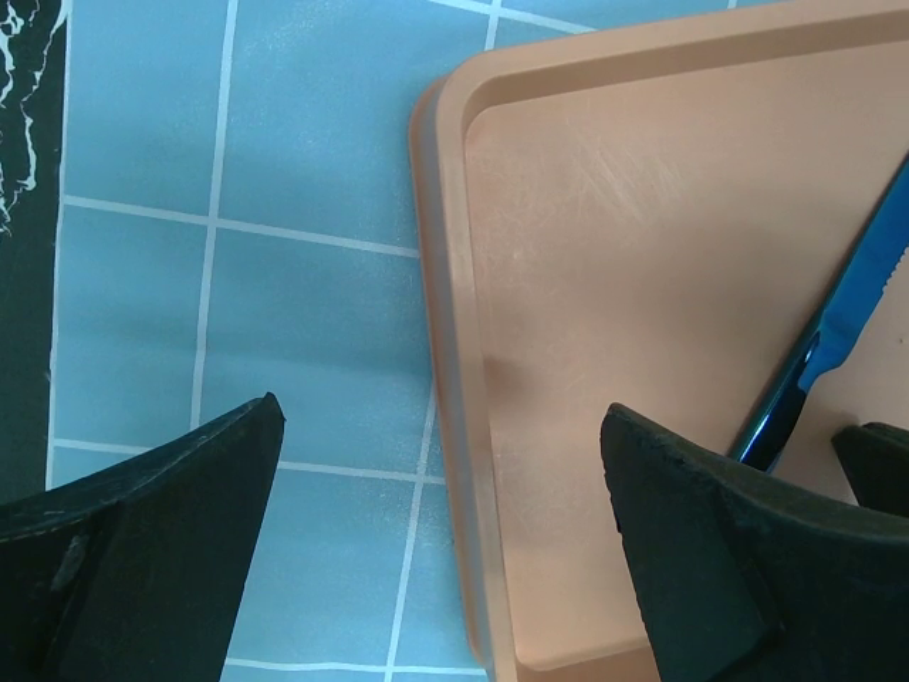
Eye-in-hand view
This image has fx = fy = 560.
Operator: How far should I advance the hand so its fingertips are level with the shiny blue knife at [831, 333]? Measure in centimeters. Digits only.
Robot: 5.0
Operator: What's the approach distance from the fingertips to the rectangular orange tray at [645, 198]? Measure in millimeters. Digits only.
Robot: 74
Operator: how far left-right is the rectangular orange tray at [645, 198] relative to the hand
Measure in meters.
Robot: 0.068 right
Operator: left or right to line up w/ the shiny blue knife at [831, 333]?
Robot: right
